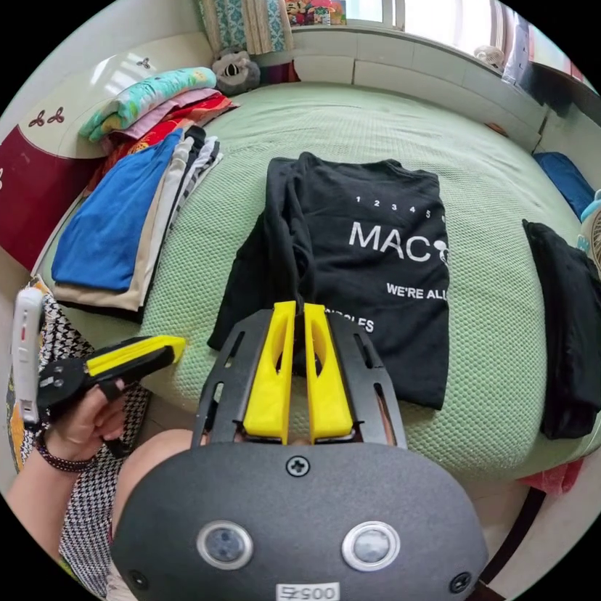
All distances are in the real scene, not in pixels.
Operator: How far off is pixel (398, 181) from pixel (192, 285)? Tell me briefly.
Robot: The estimated distance from pixel (398, 181) to pixel (192, 285) is 34.5 cm.
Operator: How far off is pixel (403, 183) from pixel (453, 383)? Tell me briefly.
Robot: The estimated distance from pixel (403, 183) to pixel (453, 383) is 29.2 cm.
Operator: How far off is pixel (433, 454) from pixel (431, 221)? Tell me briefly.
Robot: The estimated distance from pixel (433, 454) to pixel (431, 221) is 28.7 cm.
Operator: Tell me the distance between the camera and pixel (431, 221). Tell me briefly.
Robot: The camera is separated from pixel (431, 221) by 23.7 cm.
